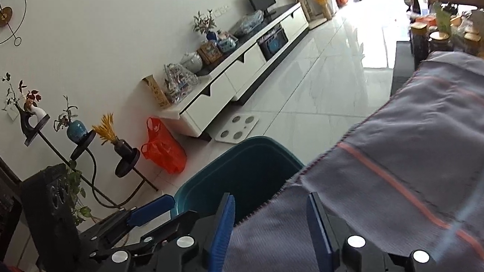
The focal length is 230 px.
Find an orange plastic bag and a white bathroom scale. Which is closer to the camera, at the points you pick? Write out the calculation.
Orange plastic bag: at (163, 146), depth ~ 139.2 cm
White bathroom scale: at (237, 126), depth ~ 159.8 cm
Depths: 139.2 < 159.8
Answer: orange plastic bag
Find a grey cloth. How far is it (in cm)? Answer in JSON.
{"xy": [455, 153], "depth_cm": 13.2}
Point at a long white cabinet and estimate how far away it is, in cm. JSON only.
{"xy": [228, 80], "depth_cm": 162.9}
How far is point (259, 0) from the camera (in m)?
2.088
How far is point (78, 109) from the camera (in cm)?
108.2
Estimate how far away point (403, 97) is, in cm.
20.4
